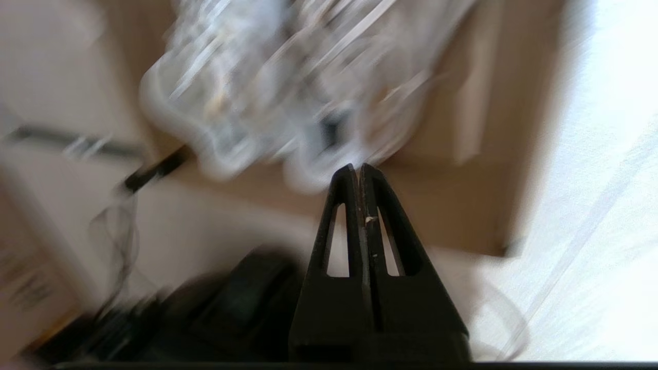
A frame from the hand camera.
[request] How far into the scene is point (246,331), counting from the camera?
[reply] 401 mm
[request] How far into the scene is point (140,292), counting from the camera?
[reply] 868 mm
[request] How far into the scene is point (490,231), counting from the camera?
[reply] 236 mm
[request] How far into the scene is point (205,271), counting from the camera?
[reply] 674 mm
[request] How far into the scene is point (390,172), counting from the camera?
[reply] 310 mm
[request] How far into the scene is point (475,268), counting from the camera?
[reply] 370 mm
